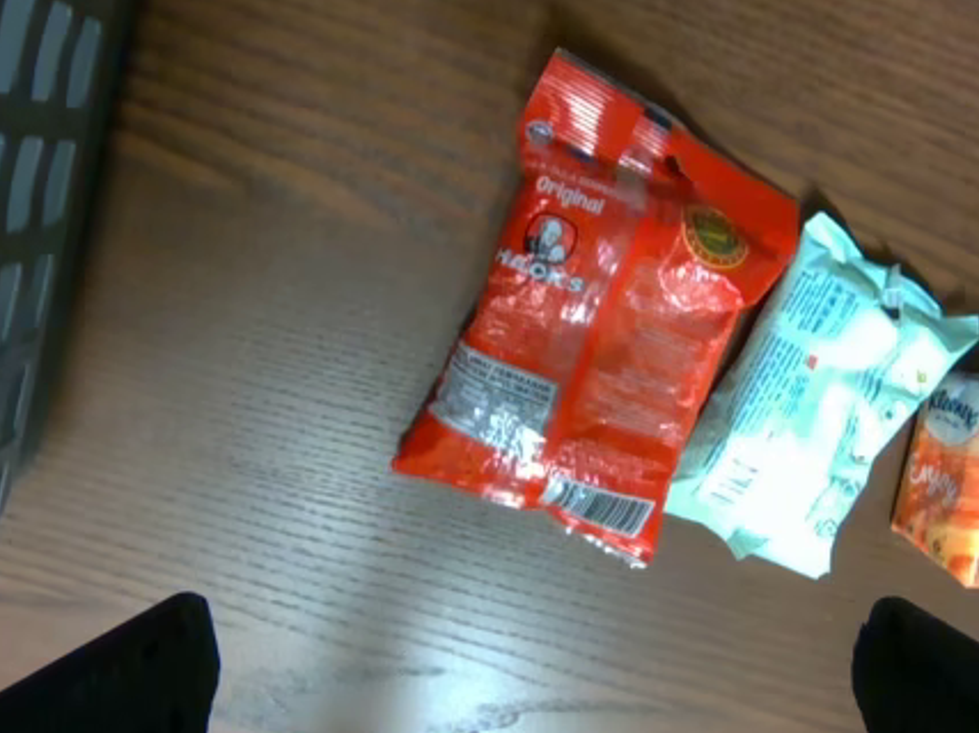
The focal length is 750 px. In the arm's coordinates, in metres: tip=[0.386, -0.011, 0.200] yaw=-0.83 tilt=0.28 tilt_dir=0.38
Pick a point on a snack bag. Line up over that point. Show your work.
Snack bag: at (649, 234)
Spot straight below the gripper: (477, 374)
Gap right in the picture ≈ 0.059 m
Gap up in the picture ≈ 0.050 m
Picture right, in the arm's axes = (cos(yaw), sin(yaw)) = (cos(-0.83), sin(-0.83)) = (0.675, -0.738)
Picture up, in the arm's axes = (-sin(yaw), cos(yaw)) = (0.738, 0.675)
Move = gap right * picture right + gap up * picture up = 0.059 * (0.675, -0.738) + 0.050 * (0.738, 0.675) = (0.077, -0.010) m
Goal = tip + move = (0.386, -0.011) + (0.077, -0.010) = (0.463, -0.021) m
Distance to move = sqrt(0.077^2 + (-0.010)^2) = 0.078 m
Lined up before the move (within 0.02 m)? 0.078 >= 0.02, so no
